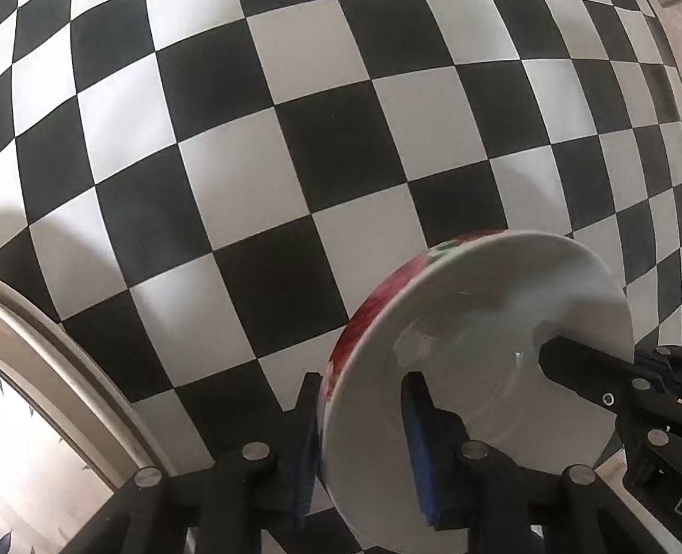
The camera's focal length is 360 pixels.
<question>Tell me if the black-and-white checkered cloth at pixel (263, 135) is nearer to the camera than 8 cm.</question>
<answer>No</answer>
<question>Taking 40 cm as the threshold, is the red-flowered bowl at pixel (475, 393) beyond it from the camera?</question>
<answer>No</answer>
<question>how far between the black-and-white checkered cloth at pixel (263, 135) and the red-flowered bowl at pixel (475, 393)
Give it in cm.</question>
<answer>14.5 cm</answer>
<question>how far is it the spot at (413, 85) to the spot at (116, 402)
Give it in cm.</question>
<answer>18.2 cm</answer>
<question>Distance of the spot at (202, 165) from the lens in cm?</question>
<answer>13.6 cm</answer>
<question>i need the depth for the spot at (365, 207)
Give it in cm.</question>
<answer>15.1 cm</answer>
